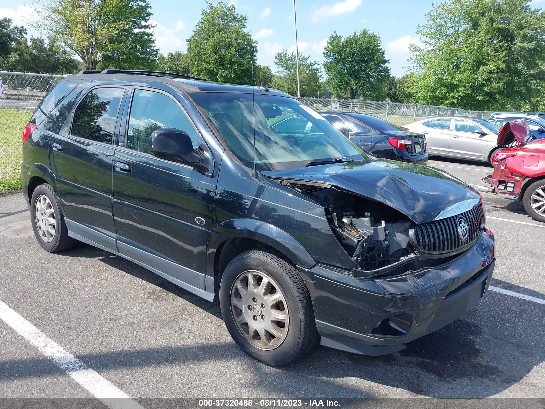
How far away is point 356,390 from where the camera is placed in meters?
2.78

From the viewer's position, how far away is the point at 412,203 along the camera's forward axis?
2.73 metres

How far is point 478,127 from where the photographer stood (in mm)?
14383

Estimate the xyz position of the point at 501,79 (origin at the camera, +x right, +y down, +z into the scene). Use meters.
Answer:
(19.20, -10.42, 36.44)

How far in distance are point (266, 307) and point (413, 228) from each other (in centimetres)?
108

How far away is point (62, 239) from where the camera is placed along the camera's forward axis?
4852 mm

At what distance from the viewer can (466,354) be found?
3205 mm

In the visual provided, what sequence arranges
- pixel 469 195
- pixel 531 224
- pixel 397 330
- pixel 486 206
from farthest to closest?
pixel 486 206 → pixel 531 224 → pixel 469 195 → pixel 397 330

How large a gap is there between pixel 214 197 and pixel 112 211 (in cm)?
132

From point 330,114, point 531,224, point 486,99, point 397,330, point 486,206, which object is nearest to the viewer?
point 397,330

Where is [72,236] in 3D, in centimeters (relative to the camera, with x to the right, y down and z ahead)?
(-213, 34, 464)

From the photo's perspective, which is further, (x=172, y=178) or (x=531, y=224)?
(x=531, y=224)

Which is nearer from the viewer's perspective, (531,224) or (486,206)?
(531,224)

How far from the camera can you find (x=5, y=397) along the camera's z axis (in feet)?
8.68

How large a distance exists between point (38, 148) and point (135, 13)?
4061 centimetres

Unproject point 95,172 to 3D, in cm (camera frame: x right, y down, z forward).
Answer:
(-164, -30, 403)

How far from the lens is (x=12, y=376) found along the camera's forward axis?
9.37 ft

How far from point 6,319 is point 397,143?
7.38m

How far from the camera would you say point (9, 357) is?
3.08 meters

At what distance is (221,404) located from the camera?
263 centimetres

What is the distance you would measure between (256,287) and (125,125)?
1.95m

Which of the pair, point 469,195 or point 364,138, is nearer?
point 469,195

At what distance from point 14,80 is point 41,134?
482cm
